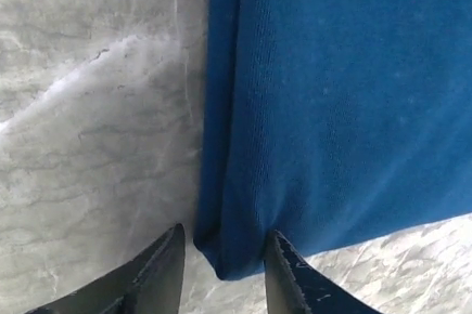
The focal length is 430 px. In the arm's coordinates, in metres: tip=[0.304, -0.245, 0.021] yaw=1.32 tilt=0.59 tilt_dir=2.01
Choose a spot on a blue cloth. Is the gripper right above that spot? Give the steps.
Blue cloth: pixel (397, 68)
Where the gripper would land: (222, 237)
Gap right in the picture ≈ 0.066 m
Gap up in the picture ≈ 0.053 m
Picture right, in the arm's axes = (cos(yaw), sin(yaw)) = (cos(1.32), sin(1.32)) = (0.248, 0.969)
Picture up, in the arm's axes = (-sin(yaw), cos(yaw)) = (-0.969, 0.248)
Move = gap right * picture right + gap up * picture up = 0.066 * (0.248, 0.969) + 0.053 * (-0.969, 0.248) = (-0.035, 0.077) m
New position = tip + move = (0.304, -0.245) + (-0.035, 0.077) = (0.269, -0.168) m
Distance to move = sqrt((-0.035)^2 + 0.077^2) = 0.085 m
Lined up (within 0.02 m)? 0.085 >= 0.02, so no
